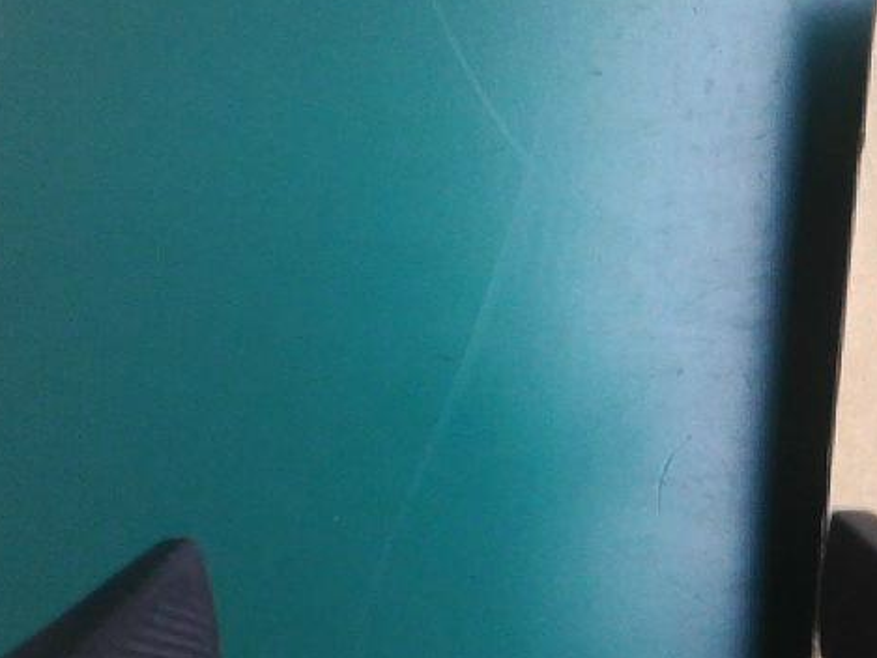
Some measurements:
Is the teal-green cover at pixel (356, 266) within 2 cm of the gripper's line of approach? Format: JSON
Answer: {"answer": false}
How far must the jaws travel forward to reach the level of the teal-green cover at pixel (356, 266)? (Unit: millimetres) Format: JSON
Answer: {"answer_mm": 181}
